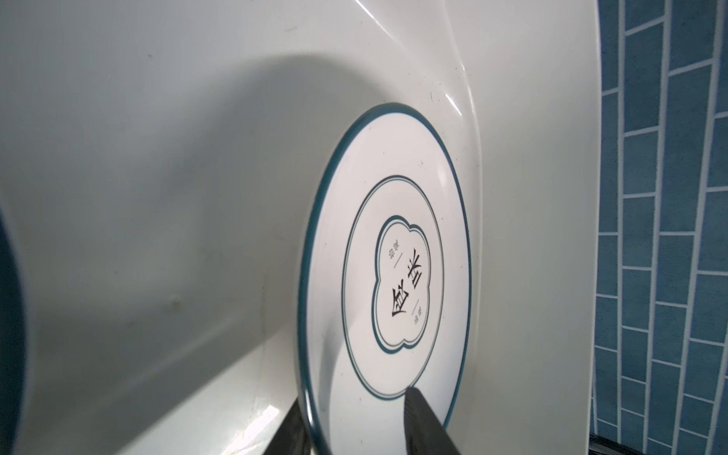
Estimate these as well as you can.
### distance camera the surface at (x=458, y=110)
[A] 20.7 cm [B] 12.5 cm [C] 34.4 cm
A

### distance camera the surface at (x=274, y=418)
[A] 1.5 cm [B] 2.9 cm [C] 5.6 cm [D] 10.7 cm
D

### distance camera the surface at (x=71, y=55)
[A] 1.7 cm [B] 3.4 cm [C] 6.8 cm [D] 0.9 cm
C

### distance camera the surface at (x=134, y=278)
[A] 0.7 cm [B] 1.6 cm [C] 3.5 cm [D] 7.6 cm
D

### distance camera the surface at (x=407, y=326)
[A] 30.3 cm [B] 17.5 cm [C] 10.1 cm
B

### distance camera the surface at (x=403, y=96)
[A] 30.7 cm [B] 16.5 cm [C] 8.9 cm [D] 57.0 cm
B

